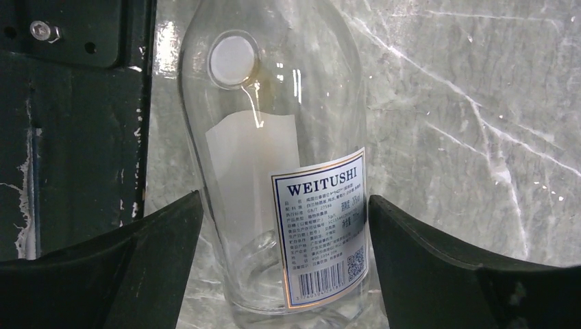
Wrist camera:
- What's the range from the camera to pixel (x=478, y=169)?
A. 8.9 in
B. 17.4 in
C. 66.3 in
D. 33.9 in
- A. 8.9 in
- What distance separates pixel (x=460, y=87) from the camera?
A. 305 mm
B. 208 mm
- B. 208 mm
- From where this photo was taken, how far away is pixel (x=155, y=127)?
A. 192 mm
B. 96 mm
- A. 192 mm
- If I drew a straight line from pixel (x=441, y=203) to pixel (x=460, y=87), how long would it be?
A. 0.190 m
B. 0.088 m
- B. 0.088 m
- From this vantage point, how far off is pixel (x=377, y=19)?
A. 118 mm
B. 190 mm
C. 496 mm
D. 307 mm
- B. 190 mm
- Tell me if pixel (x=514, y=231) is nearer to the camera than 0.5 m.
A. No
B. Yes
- B. Yes
